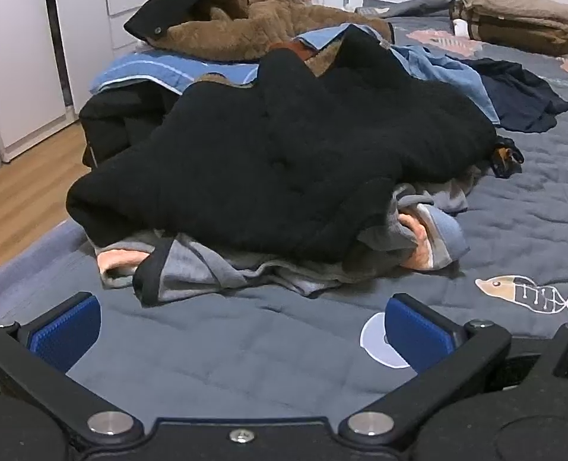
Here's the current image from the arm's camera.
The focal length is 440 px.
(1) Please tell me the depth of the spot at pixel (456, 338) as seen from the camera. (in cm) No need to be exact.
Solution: 10 cm
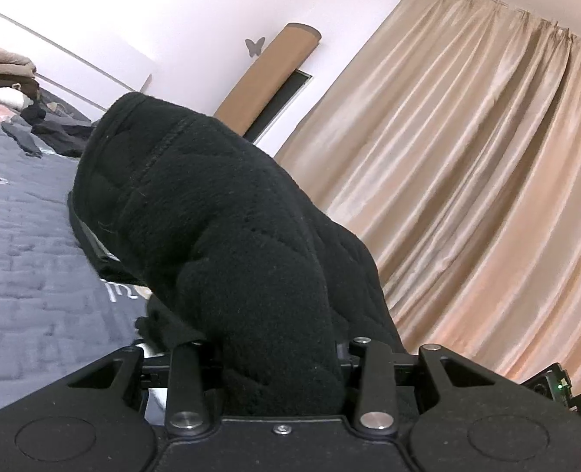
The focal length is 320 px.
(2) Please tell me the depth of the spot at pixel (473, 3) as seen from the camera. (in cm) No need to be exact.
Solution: 124 cm
